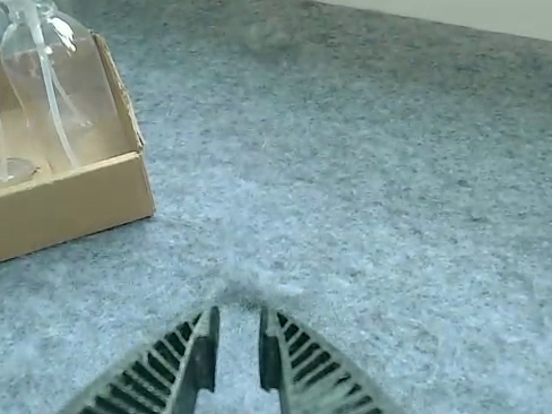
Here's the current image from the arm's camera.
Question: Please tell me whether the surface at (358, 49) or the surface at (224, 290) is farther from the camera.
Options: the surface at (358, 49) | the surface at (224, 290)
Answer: the surface at (358, 49)

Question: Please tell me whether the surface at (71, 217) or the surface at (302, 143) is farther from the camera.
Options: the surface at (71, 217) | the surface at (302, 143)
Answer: the surface at (302, 143)

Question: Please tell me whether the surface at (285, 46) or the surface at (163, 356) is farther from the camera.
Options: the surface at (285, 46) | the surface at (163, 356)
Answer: the surface at (285, 46)

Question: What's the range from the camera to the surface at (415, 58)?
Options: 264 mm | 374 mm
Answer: 374 mm

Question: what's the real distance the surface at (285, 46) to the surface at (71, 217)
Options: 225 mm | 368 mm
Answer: 225 mm

